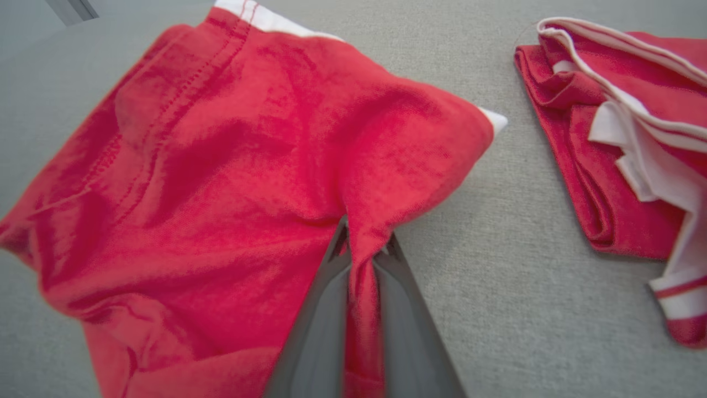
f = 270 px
How far is the surface at x=521, y=178 from me, looking through this camera?

5.7 inches

Of the surface at x=623, y=360 and the surface at x=233, y=33, which one is farther from the camera?

the surface at x=233, y=33

How far does the camera sit from the surface at x=580, y=329?

4.3 inches

what depth is the surface at x=544, y=278 at

4.7 inches

Tell me the distance between the camera and the surface at x=470, y=95.

7.2 inches

Estimate the distance that separates the surface at x=454, y=211 and the surface at x=233, y=33.

5.8 inches

In three-dimensional space, how far apart are the surface at x=521, y=178 and the surface at x=470, y=95?

2.8 inches

